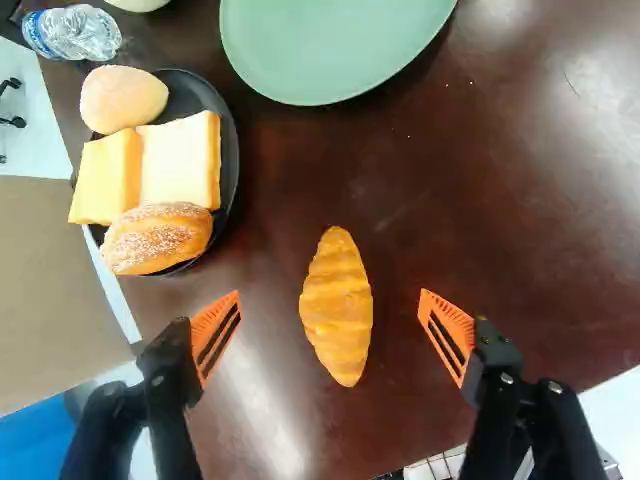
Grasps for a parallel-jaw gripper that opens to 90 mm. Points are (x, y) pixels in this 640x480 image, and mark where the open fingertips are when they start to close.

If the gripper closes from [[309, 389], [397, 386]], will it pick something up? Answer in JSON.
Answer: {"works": false, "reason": "slips"}

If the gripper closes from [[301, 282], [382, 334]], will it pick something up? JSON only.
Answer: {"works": true}

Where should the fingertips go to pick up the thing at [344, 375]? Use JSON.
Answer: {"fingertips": [[296, 307], [384, 299]]}

